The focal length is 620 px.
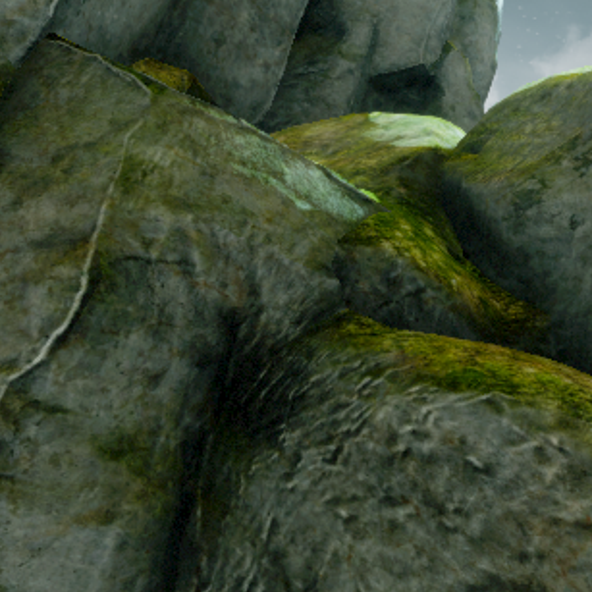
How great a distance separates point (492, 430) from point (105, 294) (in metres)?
2.13

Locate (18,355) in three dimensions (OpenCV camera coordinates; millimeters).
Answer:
(-1388, 273, 3152)

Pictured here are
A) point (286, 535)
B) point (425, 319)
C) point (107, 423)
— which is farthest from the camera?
point (425, 319)

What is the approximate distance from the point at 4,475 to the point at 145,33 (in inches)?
198

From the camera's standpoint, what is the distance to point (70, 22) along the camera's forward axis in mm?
4957

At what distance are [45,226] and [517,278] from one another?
3.28 m

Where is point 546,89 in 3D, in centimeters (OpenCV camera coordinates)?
(225, -187, 533)

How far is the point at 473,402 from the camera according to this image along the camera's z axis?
3.34 m

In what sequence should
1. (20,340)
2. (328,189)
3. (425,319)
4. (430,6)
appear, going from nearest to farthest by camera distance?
(20,340) < (425,319) < (328,189) < (430,6)

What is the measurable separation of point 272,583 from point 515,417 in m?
1.66

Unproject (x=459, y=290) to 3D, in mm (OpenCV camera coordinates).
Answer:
(1076, -69, 4122)

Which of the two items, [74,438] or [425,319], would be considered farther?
[425,319]

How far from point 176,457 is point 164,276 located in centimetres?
108

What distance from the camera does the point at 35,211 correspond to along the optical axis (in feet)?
11.7

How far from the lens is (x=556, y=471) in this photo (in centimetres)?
318

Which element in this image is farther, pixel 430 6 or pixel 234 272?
pixel 430 6

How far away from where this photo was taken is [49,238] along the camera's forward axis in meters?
3.46

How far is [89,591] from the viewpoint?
3.43 metres

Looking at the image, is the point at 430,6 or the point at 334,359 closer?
the point at 334,359

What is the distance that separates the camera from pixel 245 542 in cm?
382

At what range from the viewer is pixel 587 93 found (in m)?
4.77

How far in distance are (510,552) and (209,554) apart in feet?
5.59

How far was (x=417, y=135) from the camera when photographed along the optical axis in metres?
6.27
